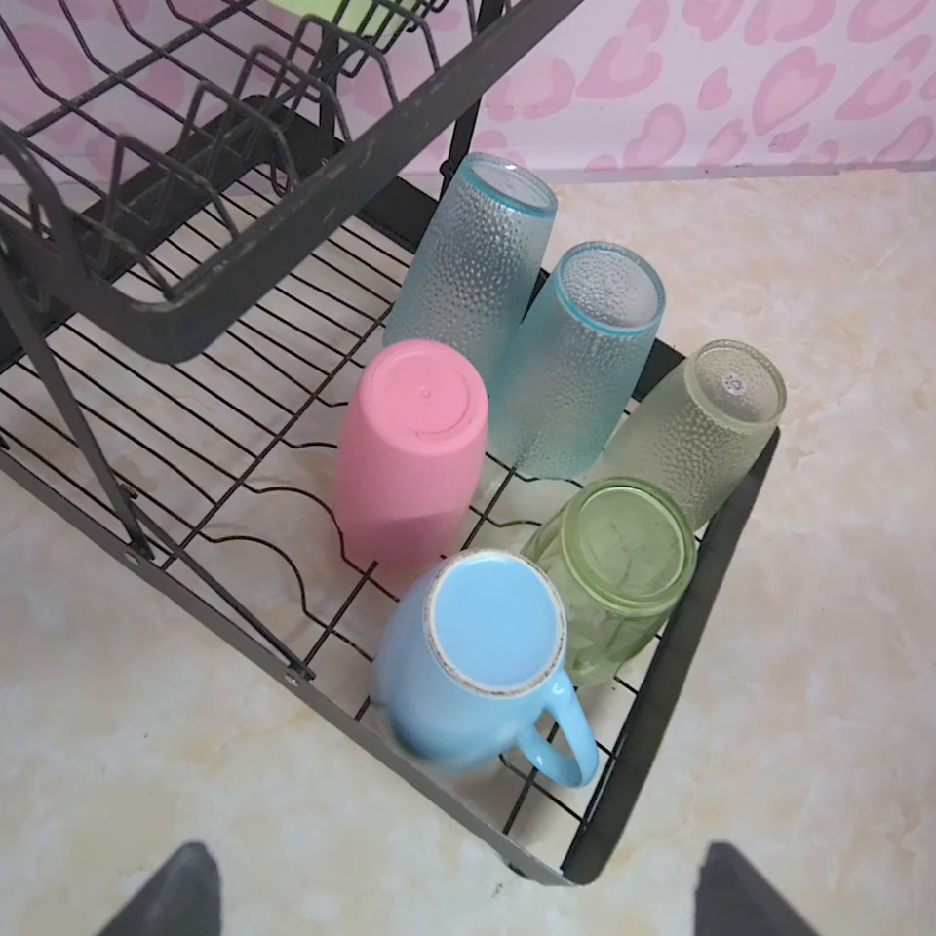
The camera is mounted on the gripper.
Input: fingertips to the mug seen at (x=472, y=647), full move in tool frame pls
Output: right by 1.1 cm; down by 6.8 cm; forward by 13.8 cm
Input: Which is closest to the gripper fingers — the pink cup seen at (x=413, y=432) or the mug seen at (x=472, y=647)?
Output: the mug
